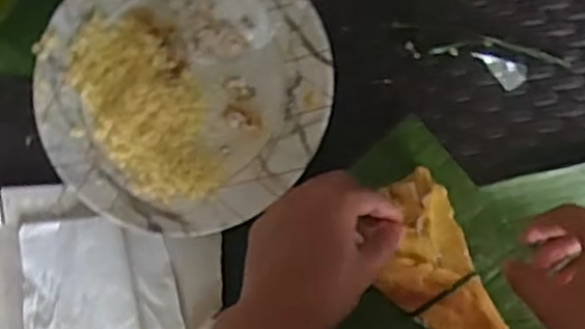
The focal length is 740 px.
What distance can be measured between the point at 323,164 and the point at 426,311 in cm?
12.8

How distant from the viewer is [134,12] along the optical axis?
55.3cm

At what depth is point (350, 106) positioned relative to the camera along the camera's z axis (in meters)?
0.566

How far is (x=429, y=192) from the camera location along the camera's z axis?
1.784 feet

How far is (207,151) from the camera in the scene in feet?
1.807

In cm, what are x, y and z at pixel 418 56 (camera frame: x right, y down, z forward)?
(9.3, -8.0, 55.7)

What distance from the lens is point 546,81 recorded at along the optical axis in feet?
1.816

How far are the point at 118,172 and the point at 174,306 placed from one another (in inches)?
4.27

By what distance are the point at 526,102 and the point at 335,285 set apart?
0.216 m

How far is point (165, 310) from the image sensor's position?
55.0 cm

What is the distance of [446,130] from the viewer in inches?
21.95

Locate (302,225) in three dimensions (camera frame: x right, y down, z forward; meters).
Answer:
(0.006, 0.036, 0.446)

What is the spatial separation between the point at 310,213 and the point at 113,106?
19.1 cm

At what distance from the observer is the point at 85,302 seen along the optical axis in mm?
554

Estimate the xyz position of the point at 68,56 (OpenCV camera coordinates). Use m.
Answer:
(-0.169, -0.082, 0.550)

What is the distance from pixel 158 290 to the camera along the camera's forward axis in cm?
55.0

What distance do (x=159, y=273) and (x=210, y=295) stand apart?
0.042 meters

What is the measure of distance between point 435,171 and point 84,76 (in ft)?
0.889
